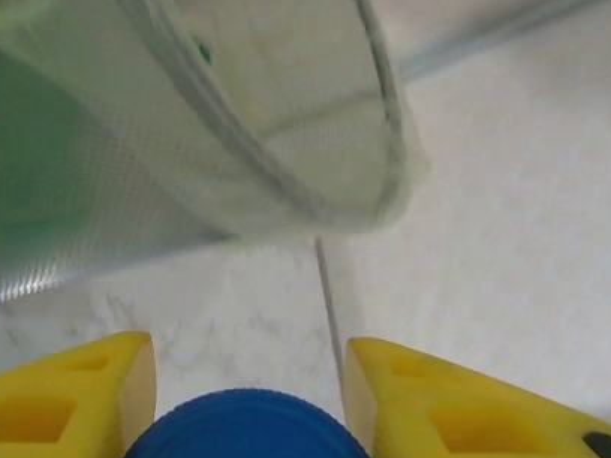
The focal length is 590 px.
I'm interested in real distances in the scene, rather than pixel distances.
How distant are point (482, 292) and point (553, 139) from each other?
0.732ft

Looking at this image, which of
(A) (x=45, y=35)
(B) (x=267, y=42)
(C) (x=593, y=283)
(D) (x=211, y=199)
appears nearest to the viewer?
(A) (x=45, y=35)

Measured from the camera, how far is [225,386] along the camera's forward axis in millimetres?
594

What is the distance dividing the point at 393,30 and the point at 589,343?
0.477 m

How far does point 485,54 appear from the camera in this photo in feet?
2.844

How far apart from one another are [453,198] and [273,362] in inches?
14.17

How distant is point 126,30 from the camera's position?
153mm

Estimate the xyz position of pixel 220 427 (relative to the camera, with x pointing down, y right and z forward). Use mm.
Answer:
(24, -10, 71)

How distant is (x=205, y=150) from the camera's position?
0.178 meters

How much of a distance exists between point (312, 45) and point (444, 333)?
21.85 inches

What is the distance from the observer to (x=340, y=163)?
12.80 inches

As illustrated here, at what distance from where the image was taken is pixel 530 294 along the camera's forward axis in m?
0.788

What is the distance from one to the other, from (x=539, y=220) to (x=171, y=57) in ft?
2.381

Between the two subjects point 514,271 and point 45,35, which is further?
point 514,271

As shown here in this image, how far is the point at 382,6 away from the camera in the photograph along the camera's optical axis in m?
0.776

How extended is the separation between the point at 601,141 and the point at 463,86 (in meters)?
0.201

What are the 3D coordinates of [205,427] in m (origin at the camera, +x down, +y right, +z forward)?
(0.024, -0.012, 0.071)

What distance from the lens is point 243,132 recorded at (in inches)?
6.85

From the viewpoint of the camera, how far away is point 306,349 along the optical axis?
2.508ft

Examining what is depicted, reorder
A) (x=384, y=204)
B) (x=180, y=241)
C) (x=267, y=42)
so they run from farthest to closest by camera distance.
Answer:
(x=267, y=42) → (x=384, y=204) → (x=180, y=241)

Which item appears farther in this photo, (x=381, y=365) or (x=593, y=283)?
(x=593, y=283)

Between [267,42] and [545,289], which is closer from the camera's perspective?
[267,42]

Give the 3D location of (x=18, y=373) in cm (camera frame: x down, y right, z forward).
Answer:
(1.9, -3.8, 7.6)
